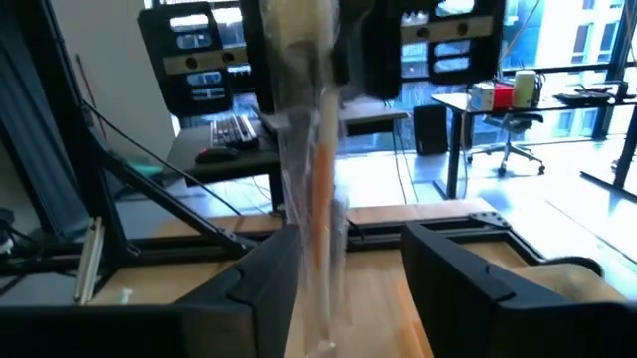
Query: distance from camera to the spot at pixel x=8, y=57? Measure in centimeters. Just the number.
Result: 211.7
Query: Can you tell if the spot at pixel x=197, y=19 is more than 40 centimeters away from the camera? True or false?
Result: False
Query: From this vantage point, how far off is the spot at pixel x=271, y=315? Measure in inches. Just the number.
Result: 2.8
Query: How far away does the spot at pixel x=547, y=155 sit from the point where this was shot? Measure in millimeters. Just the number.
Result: 3421
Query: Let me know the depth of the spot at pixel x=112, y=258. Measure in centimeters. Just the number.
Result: 57.6
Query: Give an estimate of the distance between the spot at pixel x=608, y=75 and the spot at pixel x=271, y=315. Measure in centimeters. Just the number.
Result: 453.7
